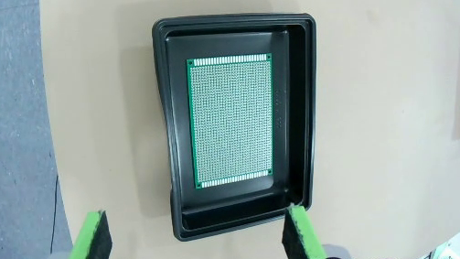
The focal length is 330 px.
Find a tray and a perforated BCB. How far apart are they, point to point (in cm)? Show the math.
Tray: pixel (300, 110), depth ≈ 29.0 cm
Perforated BCB: pixel (232, 121), depth ≈ 29.6 cm
Offset in the image plane ≈ 6.3 cm
Depth offset = 29.6 - 29.0 = 0.6 cm
Total distance = √(offset in the image plane² + depth offset²) = √(6.3² + 0.6²) = 6.3 cm
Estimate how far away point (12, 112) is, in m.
1.052
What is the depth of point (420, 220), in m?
0.434
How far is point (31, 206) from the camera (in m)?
1.142
